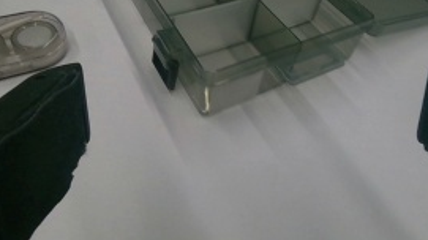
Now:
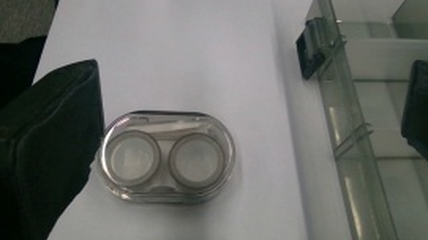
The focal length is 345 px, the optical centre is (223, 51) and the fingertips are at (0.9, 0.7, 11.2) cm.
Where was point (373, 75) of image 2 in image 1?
out of view
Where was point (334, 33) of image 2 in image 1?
out of view
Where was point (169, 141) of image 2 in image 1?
[9, 31]
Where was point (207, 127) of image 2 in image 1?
[38, 17]
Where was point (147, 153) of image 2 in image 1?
out of view
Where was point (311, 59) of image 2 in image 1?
out of view
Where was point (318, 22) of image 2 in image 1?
out of view
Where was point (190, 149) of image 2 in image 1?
[27, 32]
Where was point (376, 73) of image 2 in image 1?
out of view
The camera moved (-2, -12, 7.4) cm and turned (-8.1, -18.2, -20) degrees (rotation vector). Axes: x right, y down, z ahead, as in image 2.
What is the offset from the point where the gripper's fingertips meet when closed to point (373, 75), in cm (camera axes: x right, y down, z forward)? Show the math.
Match in image 1: out of view, so can't triangulate
Estimated depth ~ 20.7 cm
Right of the camera = (x - centre x) * depth / focal length = (373 - 223) * 20.7 / 345 = 9.0 cm
Down from the camera = (y - centre y) * depth / focal length = (75 - 51) * 20.7 / 345 = 1.4 cm
From the fingertips = (right, down, depth) - fingertips = (9.0, 1.4, 20.7) - (0.9, 0.7, 11.2) = (8.1, 0.7, 9.5) cm
Between the fingers? no
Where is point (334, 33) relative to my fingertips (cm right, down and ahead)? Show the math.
Match in image 1: out of view, so can't triangulate
Estimated depth ~ 18.2 cm
Right of the camera = (x - centre x) * depth / focal length = (334 - 223) * 18.2 / 345 = 5.9 cm
Down from the camera = (y - centre y) * depth / focal length = (33 - 51) * 18.2 / 345 = -0.9 cm
From the fingertips = (right, down, depth) - fingertips = (5.9, -0.9, 18.2) - (0.9, 0.7, 11.2) = (5.0, -1.6, 7.0) cm
Between the fingers? no
